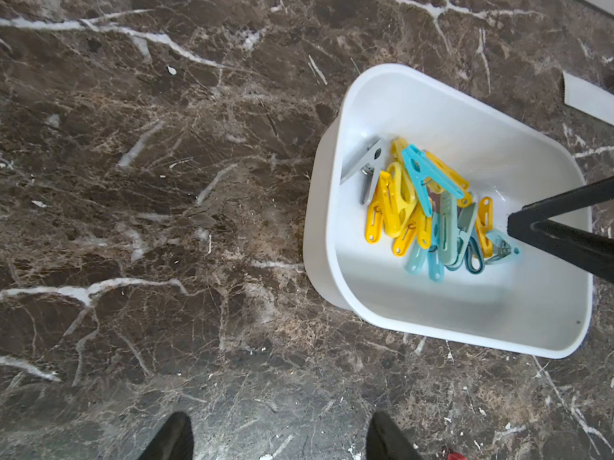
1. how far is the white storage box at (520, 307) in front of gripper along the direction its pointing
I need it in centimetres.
17.9
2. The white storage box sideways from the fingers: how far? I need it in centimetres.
right by 22.7
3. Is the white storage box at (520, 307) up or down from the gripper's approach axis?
down
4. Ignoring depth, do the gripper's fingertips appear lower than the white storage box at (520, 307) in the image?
yes
